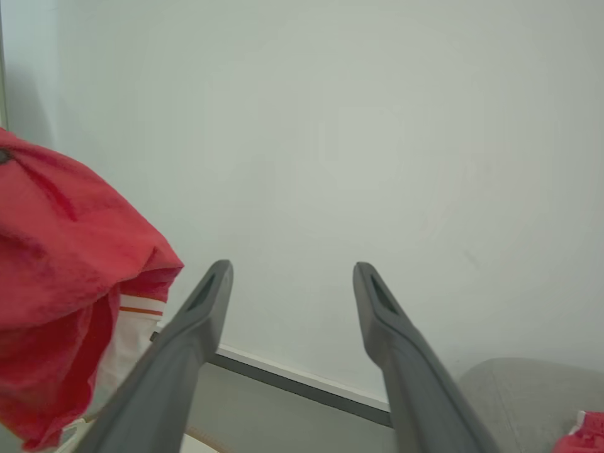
Along the viewing direction, how far away is the spot at (481, 248), in cm? Format: JSON
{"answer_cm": 55}
Give me the direct distance from the spot at (368, 170) to the spot at (263, 258). (Unit: cm) Format: JSON
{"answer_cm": 30}
The spot at (316, 187) vs the spot at (510, 404): is the first one nearer the camera? Format: JSON
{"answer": false}
What's the distance between the spot at (316, 187) and the spot at (510, 404), in cm? Format: JSON
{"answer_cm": 46}
How far does the spot at (368, 170) lie from the point of view of this shot, in cm? Format: JSON
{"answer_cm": 59}
